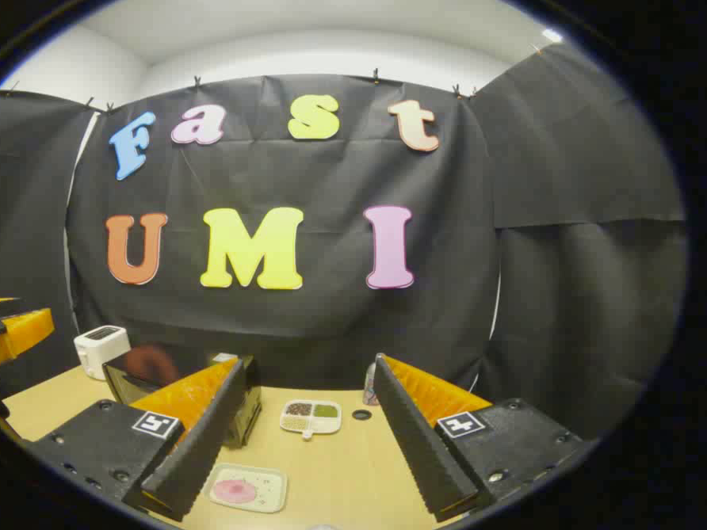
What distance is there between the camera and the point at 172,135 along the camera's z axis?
0.699 metres

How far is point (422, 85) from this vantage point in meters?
0.862

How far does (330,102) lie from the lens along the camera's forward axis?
2.710ft

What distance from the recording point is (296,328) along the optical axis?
0.799 m

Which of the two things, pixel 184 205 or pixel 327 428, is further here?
pixel 184 205

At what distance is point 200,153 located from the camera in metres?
0.746

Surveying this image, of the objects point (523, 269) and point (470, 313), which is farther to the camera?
point (470, 313)

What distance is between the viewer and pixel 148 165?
2.261ft

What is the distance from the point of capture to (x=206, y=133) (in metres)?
0.740

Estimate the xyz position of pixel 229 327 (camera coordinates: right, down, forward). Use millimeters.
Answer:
(-416, 248, 769)

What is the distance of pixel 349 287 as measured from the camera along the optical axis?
0.816 meters

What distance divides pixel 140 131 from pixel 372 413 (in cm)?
152.4

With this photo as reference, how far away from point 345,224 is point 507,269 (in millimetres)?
616

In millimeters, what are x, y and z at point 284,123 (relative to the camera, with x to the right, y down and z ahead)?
(-234, -614, 802)

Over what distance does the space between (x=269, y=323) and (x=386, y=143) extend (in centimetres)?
83.9

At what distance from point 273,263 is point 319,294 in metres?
0.190

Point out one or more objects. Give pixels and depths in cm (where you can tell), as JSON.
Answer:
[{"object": "pale tray", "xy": [246, 488]}, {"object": "oven", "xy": [147, 373], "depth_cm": 36.9}]
